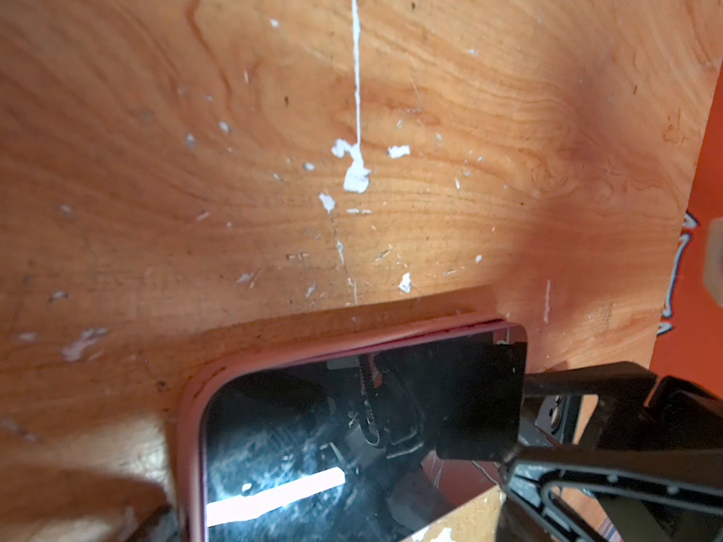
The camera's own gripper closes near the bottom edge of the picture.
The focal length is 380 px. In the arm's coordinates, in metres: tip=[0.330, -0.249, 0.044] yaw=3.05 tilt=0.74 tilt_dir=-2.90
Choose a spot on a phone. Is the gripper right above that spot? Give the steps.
Phone: pixel (329, 434)
Where the gripper would land: (281, 482)
Offset right in the image: about 0.018 m
Offset up in the image: about 0.008 m
Image right, in the arm's axes = (cos(yaw), sin(yaw)) = (cos(3.05), sin(3.05)) = (-0.996, 0.091)
Image up, in the arm's axes = (-sin(yaw), cos(yaw)) = (-0.091, -0.996)
Move = offset right * image right + offset up * image up = 0.018 * (-0.996, 0.091) + 0.008 * (-0.091, -0.996) = (-0.019, -0.006) m
New position = tip + move = (0.330, -0.249) + (-0.019, -0.006) = (0.311, -0.255) m
Length of the move = sqrt((-0.019)^2 + (-0.006)^2) = 0.01992 m
Lined up (within 0.02 m)? 0.01992 < 0.02, so yes
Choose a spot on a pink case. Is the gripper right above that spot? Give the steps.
Pink case: pixel (221, 371)
Where the gripper would land: (281, 482)
Offset right in the image: about -0.013 m
Offset up in the image: about 0.034 m
Image right, in the arm's axes = (cos(yaw), sin(yaw)) = (cos(3.05), sin(3.05)) = (-0.996, 0.091)
Image up, in the arm's axes = (-sin(yaw), cos(yaw)) = (-0.091, -0.996)
Move = offset right * image right + offset up * image up = -0.013 * (-0.996, 0.091) + 0.034 * (-0.091, -0.996) = (0.010, -0.035) m
New position = tip + move = (0.330, -0.249) + (0.010, -0.035) = (0.340, -0.284) m
Length of the move = sqrt(0.010^2 + (-0.035)^2) = 0.036 m
Lined up (within 0.02 m)? 0.036 >= 0.02, so no
